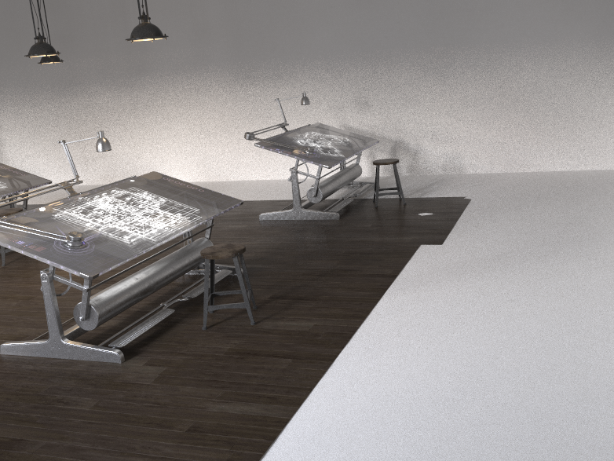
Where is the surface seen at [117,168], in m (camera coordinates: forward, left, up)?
(11.83, 3.20, 1.05)

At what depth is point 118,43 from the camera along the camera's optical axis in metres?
11.2

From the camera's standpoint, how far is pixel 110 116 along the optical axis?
1161cm

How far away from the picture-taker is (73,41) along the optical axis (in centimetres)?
1149

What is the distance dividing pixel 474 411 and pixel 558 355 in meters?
0.80

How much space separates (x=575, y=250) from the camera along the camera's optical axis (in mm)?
5807

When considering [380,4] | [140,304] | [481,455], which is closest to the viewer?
[481,455]

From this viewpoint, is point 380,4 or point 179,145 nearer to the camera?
point 380,4

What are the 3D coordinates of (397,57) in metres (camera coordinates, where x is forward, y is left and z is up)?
(9.65, -1.28, 2.43)

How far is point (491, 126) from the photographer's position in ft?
31.0

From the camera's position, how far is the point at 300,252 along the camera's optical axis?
6.57 meters

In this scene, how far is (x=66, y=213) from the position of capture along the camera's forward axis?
499 cm

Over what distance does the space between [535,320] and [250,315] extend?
1913 mm

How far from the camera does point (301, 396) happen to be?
3785 mm

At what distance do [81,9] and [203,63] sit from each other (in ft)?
7.74

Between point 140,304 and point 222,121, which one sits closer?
point 140,304

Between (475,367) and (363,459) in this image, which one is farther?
(475,367)

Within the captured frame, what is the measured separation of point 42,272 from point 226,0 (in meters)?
6.89

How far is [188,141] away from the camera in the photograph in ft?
36.8

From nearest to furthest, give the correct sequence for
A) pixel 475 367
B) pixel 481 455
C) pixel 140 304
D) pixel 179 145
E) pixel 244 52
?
pixel 481 455
pixel 475 367
pixel 140 304
pixel 244 52
pixel 179 145

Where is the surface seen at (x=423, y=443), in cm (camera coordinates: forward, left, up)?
(323, -54, -97)

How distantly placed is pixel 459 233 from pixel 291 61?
4.68 metres

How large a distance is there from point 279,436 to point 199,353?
4.03 ft
